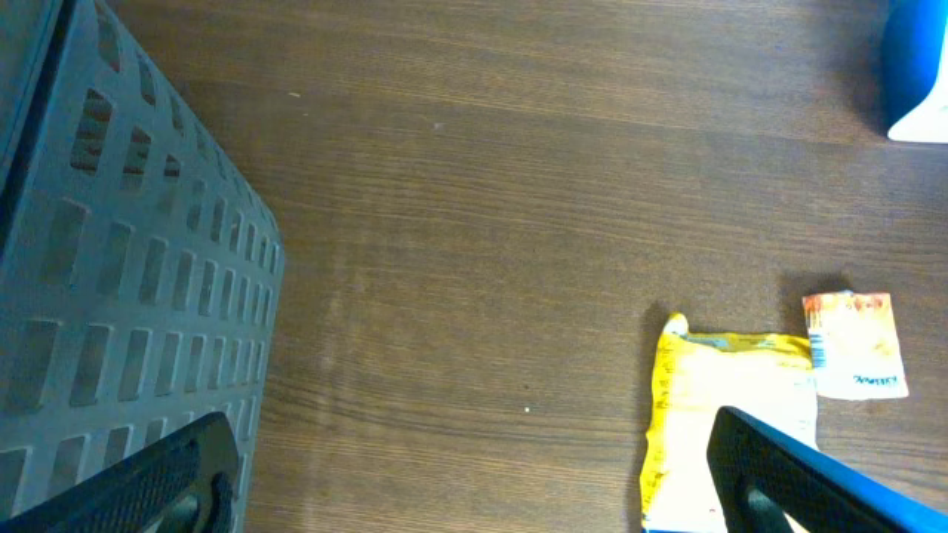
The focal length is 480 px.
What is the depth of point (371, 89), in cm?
41.8
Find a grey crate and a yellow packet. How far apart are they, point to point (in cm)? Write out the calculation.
Grey crate: pixel (142, 259), depth ≈ 19.4 cm
Yellow packet: pixel (850, 320), depth ≈ 34.7 cm
Difference in the image plane ≈ 41.2 cm
Depth difference = 34.7 - 19.4 = 15.3 cm
Straight-line distance = √(difference in the image plane² + depth difference²) = √(41.2² + 15.3²) = 43.9 cm
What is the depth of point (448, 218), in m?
0.393
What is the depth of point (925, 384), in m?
0.364
